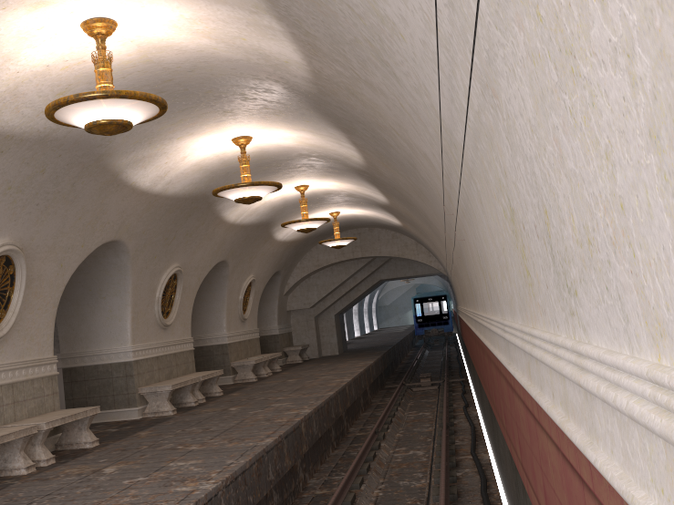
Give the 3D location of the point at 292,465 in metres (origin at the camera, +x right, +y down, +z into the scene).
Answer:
(-0.56, 2.68, 10.14)

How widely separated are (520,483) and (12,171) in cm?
598

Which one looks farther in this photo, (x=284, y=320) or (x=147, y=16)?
(x=284, y=320)

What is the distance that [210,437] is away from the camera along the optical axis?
10.1 metres

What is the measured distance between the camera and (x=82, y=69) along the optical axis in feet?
24.9

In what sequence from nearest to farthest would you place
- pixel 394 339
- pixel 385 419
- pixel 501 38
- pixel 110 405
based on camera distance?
1. pixel 501 38
2. pixel 110 405
3. pixel 385 419
4. pixel 394 339

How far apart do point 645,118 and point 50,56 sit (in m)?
6.97

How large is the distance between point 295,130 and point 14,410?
5092 mm

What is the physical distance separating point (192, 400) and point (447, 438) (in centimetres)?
459

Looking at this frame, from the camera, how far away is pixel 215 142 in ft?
37.5

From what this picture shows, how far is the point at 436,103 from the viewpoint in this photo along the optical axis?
3821 mm

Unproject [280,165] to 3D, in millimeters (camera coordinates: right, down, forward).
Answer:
(-974, -1496, 13870)

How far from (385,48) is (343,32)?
0.75 m

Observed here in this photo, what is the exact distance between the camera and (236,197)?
11.3 m

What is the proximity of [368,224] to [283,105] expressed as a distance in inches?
601

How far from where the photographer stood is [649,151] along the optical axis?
99cm

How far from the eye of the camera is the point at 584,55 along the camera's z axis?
46.1 inches

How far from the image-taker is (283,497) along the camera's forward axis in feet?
33.1

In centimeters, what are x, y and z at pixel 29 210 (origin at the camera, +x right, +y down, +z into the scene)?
(-362, -50, 933)

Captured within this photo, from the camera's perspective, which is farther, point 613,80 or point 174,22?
point 174,22

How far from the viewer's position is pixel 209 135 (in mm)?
10975

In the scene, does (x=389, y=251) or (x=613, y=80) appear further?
(x=389, y=251)

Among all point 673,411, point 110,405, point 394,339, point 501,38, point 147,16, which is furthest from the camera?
point 394,339
